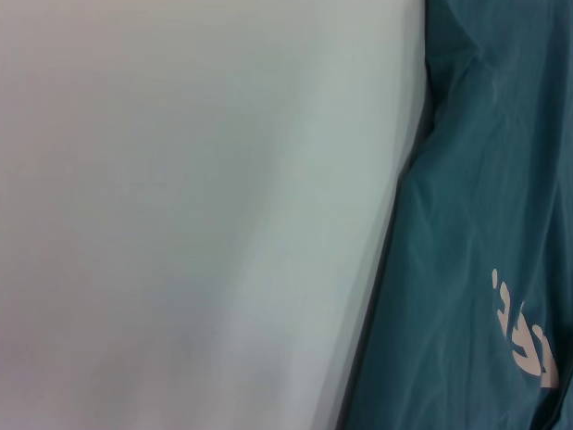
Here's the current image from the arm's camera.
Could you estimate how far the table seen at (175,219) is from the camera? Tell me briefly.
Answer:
Approximately 146 millimetres.
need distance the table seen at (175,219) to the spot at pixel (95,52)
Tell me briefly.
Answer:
Just about 44 millimetres.
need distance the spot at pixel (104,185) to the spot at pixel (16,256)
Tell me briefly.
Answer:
Just about 25 millimetres.
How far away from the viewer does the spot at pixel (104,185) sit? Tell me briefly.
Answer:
Somewhere near 128 millimetres.
